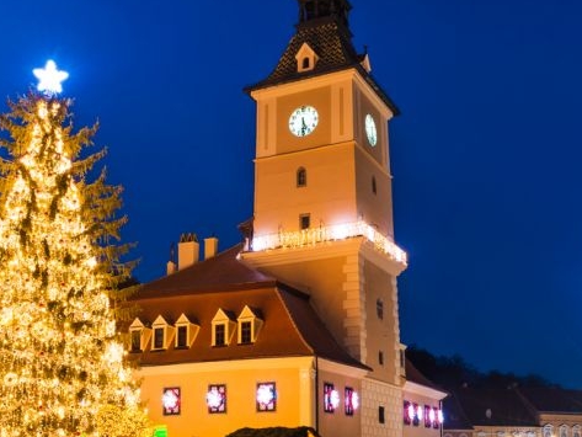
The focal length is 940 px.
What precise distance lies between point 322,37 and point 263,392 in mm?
18247

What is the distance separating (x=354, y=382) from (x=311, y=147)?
36.6ft

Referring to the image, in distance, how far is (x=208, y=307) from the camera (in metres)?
40.0

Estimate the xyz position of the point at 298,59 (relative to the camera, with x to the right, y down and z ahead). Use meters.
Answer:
(0.36, -7.68, 45.58)

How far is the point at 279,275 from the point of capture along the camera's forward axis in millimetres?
42822

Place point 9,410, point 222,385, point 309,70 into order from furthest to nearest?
point 309,70
point 222,385
point 9,410

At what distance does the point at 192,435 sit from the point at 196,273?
9381 millimetres

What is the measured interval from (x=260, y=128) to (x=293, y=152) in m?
2.40

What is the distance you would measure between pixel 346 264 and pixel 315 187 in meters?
4.26

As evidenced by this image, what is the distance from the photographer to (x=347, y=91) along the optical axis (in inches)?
1716

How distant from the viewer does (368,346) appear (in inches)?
1644

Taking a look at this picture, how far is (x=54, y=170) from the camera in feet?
87.1

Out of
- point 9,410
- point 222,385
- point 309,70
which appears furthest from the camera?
point 309,70

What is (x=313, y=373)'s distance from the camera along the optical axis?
35608 mm

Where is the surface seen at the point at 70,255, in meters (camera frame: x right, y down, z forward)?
(-6.01, 1.00, 25.91)

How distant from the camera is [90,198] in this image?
29765mm

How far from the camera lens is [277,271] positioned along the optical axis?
43.0 metres

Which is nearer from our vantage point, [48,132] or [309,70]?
[48,132]

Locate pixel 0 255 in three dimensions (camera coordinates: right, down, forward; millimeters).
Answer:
(-7765, 984, 25430)

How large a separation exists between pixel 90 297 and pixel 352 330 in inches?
666

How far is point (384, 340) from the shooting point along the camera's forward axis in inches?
1723

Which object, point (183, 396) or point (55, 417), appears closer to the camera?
point (55, 417)

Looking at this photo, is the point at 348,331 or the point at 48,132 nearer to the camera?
the point at 48,132
